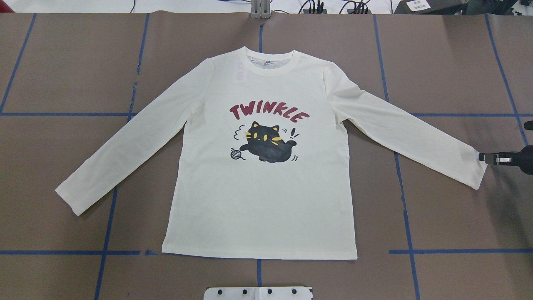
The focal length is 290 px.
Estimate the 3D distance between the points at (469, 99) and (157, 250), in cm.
103.3
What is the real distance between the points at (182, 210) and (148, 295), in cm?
21.7
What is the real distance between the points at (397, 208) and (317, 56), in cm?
53.8
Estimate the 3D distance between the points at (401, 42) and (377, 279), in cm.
76.6
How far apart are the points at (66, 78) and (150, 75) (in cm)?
26.6
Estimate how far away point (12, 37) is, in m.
0.982
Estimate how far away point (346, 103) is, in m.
0.904
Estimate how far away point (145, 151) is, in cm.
84.9
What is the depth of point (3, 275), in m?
0.726
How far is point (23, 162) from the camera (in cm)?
82.9
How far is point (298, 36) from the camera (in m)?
1.011
